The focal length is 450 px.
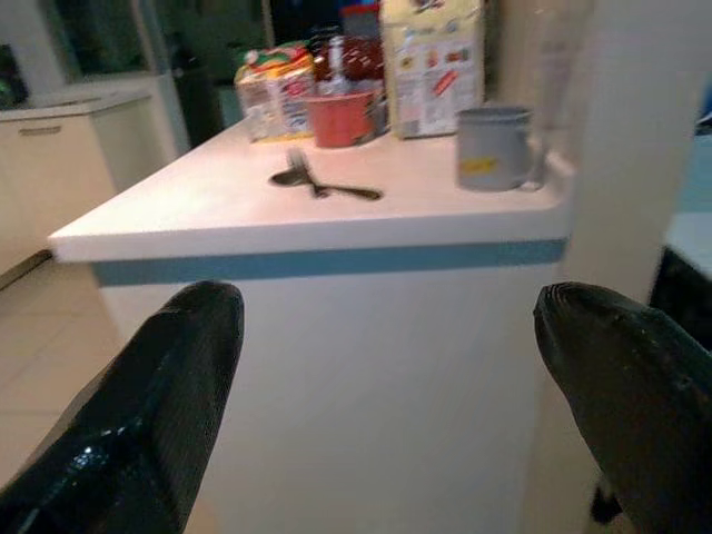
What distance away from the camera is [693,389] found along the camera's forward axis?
6.1cm

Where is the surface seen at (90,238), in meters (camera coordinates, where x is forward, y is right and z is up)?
(0.489, -0.288, 0.026)

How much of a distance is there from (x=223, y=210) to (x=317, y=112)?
0.932 feet

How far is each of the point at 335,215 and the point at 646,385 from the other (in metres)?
0.41

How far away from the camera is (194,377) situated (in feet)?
0.23

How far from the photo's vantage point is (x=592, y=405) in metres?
0.08

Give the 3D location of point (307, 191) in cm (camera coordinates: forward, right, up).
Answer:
(55.0, -5.9, 8.6)

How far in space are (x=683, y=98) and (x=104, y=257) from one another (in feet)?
1.89

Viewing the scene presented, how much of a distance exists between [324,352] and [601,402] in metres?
0.49

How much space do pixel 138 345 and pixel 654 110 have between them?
1.462 feet

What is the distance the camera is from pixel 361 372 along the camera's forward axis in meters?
0.56

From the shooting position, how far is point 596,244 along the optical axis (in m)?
0.45

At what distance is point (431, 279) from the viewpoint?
0.49m

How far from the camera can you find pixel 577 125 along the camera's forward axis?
416 millimetres

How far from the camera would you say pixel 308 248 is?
1.521ft

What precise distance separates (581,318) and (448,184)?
1.499 feet

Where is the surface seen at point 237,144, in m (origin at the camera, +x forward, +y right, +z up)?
(0.854, -0.224, 0.224)

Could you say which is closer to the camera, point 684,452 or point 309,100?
point 684,452

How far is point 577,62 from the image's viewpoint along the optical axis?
1.348 ft

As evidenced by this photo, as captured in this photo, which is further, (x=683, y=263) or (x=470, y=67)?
(x=470, y=67)

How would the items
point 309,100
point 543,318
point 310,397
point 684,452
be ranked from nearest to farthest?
point 684,452 → point 543,318 → point 310,397 → point 309,100

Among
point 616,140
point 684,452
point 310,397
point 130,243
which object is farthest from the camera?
point 310,397

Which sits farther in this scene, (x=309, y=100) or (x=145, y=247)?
(x=309, y=100)
